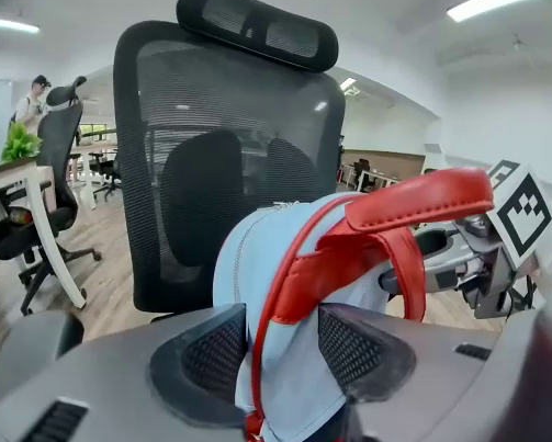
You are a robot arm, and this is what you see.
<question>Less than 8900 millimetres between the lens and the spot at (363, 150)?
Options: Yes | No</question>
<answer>Yes</answer>
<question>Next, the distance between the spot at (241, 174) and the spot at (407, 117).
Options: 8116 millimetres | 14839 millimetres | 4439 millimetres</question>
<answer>4439 millimetres</answer>
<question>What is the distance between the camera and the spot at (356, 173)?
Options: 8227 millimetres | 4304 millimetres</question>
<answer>4304 millimetres</answer>
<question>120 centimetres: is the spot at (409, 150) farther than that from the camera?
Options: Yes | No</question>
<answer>Yes</answer>
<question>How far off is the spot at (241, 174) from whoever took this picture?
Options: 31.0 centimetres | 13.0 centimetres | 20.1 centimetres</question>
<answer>31.0 centimetres</answer>
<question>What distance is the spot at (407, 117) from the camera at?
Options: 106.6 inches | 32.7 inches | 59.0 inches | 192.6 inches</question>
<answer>106.6 inches</answer>
